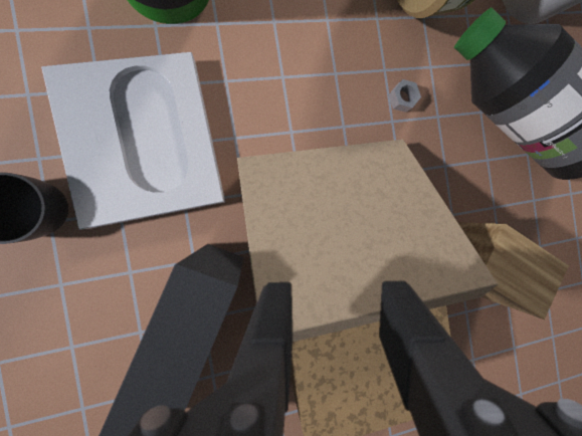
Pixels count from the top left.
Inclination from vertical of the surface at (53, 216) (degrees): 3°
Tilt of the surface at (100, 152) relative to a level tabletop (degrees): 0°
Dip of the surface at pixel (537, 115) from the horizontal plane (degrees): 62°
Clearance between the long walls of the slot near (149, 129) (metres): 0.037 m
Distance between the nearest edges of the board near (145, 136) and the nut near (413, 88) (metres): 0.136 m
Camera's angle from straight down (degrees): 7°
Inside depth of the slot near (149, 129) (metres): 0.006 m
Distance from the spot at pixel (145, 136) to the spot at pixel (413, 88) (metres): 0.192 m
